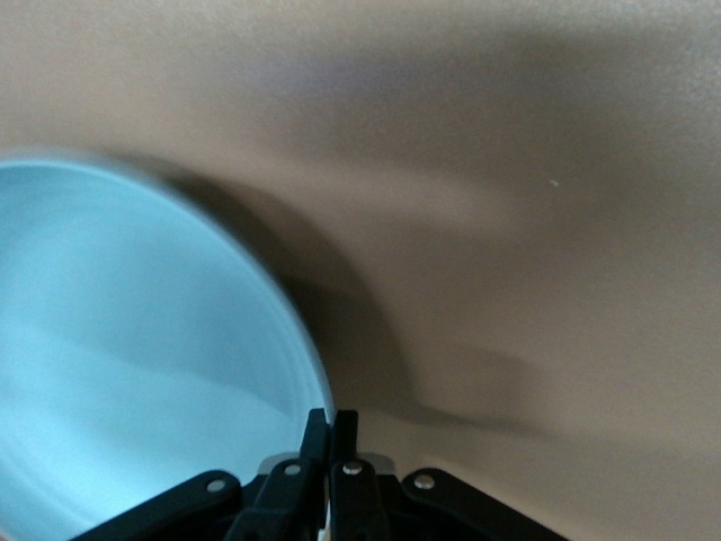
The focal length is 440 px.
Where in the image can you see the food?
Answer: I don't see any food in this image.
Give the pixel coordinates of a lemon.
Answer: I can't tell, because I don't see any lemon.
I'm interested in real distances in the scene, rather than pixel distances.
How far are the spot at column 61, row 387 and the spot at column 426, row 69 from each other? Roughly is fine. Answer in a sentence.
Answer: In the real scene, the spot at column 61, row 387 and the spot at column 426, row 69 are separated by 21 centimeters, point to point.
